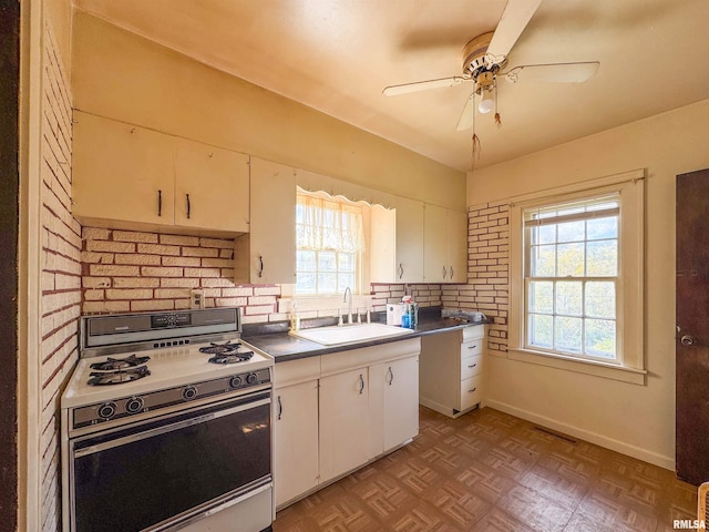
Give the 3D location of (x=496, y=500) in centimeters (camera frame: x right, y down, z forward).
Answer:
(92, 151, 190)

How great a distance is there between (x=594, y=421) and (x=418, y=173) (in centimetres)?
277

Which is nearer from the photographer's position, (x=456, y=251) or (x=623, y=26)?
(x=623, y=26)

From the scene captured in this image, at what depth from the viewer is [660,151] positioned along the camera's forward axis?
228cm

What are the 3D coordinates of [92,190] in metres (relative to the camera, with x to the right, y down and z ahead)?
(-1.26, -0.36, 1.41)

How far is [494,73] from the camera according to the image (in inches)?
62.9

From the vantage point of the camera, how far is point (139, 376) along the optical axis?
1313mm

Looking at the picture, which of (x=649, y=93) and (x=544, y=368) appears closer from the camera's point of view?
(x=649, y=93)

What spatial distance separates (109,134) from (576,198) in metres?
3.50

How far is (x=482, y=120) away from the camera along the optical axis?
2363 mm

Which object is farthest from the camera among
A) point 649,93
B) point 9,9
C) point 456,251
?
point 456,251

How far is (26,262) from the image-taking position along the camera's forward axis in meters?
0.77

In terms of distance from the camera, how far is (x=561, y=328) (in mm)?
2834

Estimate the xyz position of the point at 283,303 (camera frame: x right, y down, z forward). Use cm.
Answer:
(-57, 30, 235)

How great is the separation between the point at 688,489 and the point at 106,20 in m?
4.48

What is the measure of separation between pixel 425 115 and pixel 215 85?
151 centimetres

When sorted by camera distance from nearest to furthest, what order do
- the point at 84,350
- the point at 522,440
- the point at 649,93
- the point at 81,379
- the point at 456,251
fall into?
the point at 81,379
the point at 84,350
the point at 649,93
the point at 522,440
the point at 456,251

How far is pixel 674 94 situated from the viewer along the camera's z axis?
2023 millimetres

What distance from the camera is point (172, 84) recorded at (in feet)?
5.49

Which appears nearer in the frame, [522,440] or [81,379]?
[81,379]

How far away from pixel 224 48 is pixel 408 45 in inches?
40.6

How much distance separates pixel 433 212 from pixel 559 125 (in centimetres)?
126

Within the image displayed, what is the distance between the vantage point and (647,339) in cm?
234
